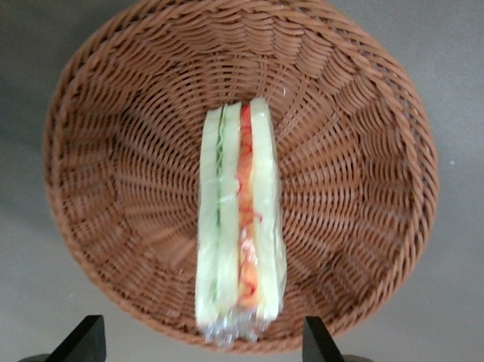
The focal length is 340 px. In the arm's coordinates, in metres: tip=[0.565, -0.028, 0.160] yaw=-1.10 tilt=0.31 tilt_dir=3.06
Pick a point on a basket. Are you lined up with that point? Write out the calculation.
Basket: pixel (108, 104)
Where the gripper would land: (222, 271)
Gap right in the image ≈ -0.106 m
Gap up in the image ≈ 0.085 m
Image right, in the arm's axes = (cos(yaw), sin(yaw)) = (cos(-1.10), sin(-1.10)) = (0.454, -0.891)
Image up, in the arm's axes = (-sin(yaw), cos(yaw)) = (0.891, 0.454)
Move = gap right × image right + gap up × image up = -0.106 × (0.454, -0.891) + 0.085 × (0.891, 0.454) = (0.028, 0.133) m
New position = tip + move = (0.565, -0.028) + (0.028, 0.133) = (0.593, 0.105) m
Length of the move = √(0.028² + 0.133²) = 0.136 m
Lined up (within 0.02 m)? 0.136 ≥ 0.02, so no
